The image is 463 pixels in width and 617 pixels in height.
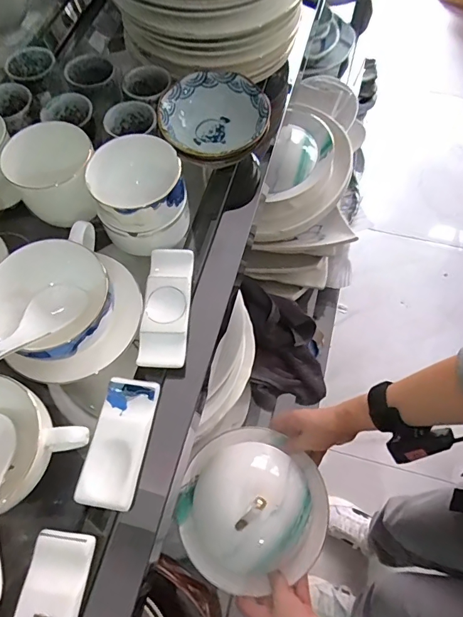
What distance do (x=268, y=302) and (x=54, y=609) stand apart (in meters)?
0.457

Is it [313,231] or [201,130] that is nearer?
[201,130]

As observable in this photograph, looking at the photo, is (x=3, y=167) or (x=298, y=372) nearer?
(x=3, y=167)

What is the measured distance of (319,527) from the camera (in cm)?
52.7

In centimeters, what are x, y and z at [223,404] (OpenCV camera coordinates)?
(-1.1, 11.9, 51.4)

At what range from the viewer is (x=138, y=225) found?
329mm

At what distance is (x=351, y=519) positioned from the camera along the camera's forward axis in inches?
41.29

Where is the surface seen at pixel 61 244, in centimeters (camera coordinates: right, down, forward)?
(-12.5, -4.7, 30.3)

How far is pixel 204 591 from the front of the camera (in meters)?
0.534

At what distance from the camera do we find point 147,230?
0.335 m

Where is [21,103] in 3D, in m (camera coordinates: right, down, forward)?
(-0.210, -0.205, 0.412)

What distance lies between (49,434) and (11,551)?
15.4 cm

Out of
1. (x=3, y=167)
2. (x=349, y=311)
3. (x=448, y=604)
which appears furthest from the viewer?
(x=349, y=311)

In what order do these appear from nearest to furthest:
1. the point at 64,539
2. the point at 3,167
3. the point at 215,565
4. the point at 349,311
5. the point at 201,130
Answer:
the point at 64,539, the point at 3,167, the point at 201,130, the point at 215,565, the point at 349,311

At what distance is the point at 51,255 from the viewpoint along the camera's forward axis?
0.307 metres

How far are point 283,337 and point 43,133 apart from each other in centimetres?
43.6

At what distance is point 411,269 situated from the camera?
1398 millimetres

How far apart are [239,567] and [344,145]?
1.947 feet

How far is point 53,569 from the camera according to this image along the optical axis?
0.255 metres

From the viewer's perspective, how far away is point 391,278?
1394 millimetres

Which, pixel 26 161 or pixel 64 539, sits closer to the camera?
pixel 64 539

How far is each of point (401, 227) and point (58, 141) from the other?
6.606ft

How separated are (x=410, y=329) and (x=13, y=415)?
130.6 centimetres
